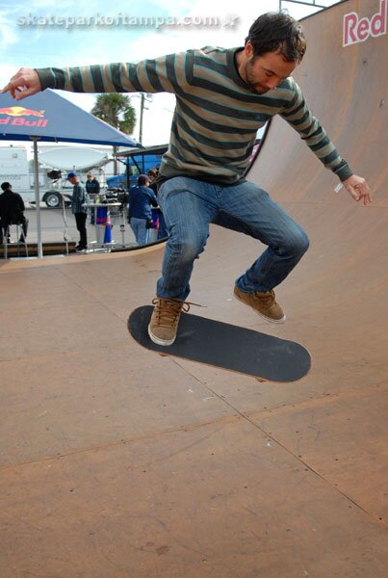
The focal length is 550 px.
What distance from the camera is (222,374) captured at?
12.6ft

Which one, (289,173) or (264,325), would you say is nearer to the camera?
(264,325)

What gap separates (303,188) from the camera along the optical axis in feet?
26.9

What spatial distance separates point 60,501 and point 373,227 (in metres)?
5.14

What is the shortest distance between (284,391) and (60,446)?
1.47 m

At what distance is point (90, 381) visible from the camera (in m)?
3.69

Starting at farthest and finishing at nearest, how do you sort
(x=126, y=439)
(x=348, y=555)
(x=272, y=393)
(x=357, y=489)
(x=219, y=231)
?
(x=219, y=231), (x=272, y=393), (x=126, y=439), (x=357, y=489), (x=348, y=555)

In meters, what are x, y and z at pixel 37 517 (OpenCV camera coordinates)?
(-0.63, 0.91, 2.20)

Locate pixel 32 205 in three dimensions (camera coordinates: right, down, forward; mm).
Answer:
(-8987, -4627, 30547)

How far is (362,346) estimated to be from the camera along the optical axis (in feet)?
14.0

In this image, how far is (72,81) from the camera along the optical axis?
102 inches

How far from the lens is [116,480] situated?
8.15ft

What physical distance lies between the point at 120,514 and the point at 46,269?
20.3 feet

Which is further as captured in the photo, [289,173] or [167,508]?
[289,173]

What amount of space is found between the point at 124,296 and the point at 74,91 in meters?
3.70

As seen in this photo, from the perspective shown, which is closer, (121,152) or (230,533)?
(230,533)

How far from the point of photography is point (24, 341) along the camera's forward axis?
456 cm

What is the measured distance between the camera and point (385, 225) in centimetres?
631

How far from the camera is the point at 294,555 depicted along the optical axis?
1.99 meters

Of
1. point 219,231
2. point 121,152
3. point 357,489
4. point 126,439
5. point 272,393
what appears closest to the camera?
point 357,489

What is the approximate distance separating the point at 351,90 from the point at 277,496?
7.38m

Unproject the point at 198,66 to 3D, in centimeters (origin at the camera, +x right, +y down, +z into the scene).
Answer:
(2, -104, 259)

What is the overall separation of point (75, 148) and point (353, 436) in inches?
1197
